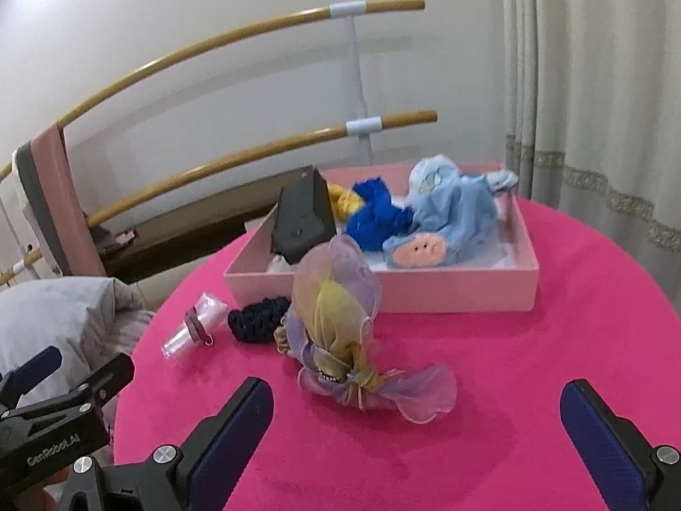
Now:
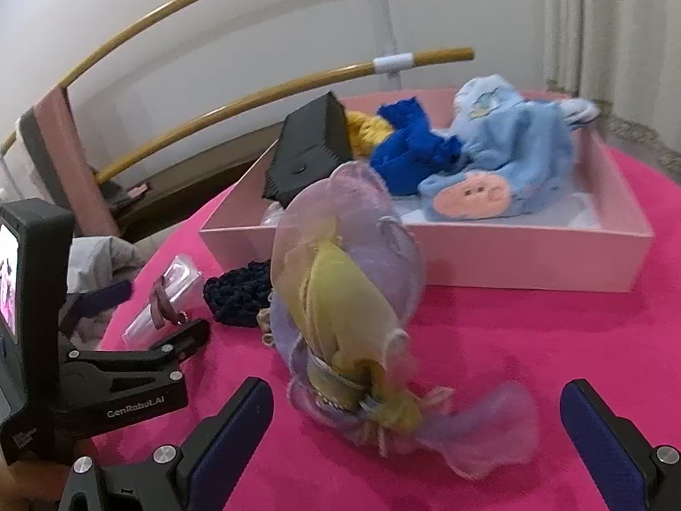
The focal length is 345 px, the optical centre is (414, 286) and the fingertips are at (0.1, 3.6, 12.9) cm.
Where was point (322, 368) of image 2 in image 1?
[324, 354]
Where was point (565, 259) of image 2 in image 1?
[478, 289]
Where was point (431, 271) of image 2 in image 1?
[390, 303]
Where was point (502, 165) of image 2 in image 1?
[441, 228]
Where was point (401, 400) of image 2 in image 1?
[371, 369]
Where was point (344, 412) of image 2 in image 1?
[336, 382]
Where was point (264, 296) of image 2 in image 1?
[277, 320]
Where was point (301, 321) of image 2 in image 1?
[311, 326]
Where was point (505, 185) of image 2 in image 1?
[442, 242]
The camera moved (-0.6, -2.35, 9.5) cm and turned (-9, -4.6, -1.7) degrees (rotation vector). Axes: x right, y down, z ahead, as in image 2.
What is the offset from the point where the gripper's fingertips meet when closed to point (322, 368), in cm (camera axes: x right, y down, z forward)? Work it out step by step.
Same point in image 1: (324, 354)
Lens distortion: small
Without the rotation = (324, 354) rotated by (9, 4.6, 1.7) degrees = (353, 296)
Disparity in y = 296 - 368 = -72 px
Pixels from centre = 296 - 286 = 10 px
Depth = (focal length * move down - pixels from centre * move ahead) / disparity = (345 * (-2.35) - 10 * 9.5) / (-72) = (-810.75 - 95) / (-72) = -905.75 / (-72) = 12.6 cm
Right of the camera ~ -3.5 cm
Down from the camera ~ 3.2 cm
From the fingertips = (right, down, depth) - fingertips = (-3.5, 3.2, 12.6) - (0.1, 3.6, 12.9) = (-3.6, -0.4, -0.3) cm
Between the fingers? maybe
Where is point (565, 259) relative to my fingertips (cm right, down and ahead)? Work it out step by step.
Same point in image 1: (478, 289)
Lens distortion: too large to triangulate
Estimated depth ~ 17.0 cm
Right of the camera ~ 8.0 cm
Down from the camera ~ -1.4 cm
From the fingertips = (right, down, depth) - fingertips = (8.0, -1.4, 17.0) - (0.1, 3.6, 12.9) = (7.9, -5.0, 4.1) cm
Between the fingers? no
